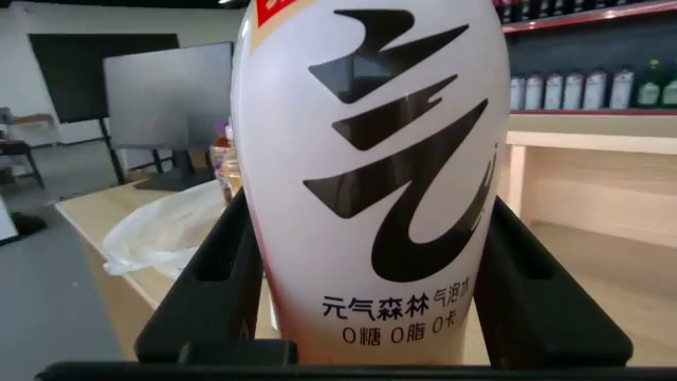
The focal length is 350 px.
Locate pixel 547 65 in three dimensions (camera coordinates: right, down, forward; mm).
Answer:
(1121, -676, 1835)

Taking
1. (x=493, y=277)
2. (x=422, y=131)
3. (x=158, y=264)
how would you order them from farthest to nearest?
(x=158, y=264), (x=493, y=277), (x=422, y=131)

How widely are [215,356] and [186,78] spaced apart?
42.55 inches

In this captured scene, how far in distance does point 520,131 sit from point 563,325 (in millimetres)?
464

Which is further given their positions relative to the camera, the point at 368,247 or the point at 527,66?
the point at 527,66

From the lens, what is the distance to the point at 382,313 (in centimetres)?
8.0

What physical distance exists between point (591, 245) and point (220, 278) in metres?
0.569

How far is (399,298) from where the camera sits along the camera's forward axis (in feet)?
0.256

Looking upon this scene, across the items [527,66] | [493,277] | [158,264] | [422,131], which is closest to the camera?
[422,131]

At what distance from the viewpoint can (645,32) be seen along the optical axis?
1533mm

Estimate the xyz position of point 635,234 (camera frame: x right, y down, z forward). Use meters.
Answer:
(0.421, 0.060, 0.487)

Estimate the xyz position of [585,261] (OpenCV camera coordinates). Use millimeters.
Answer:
(332, 94, 461)

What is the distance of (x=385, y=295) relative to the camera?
0.077 m

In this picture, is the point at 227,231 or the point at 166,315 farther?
the point at 227,231

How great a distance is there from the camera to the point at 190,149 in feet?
3.346

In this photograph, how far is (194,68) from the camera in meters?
0.975

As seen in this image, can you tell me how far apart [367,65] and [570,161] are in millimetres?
572

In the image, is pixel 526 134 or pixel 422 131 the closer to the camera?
pixel 422 131

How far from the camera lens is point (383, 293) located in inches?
3.03

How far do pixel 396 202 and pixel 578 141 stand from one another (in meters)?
0.466

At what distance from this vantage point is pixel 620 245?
0.484 metres

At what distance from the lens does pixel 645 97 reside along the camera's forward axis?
148.4 cm
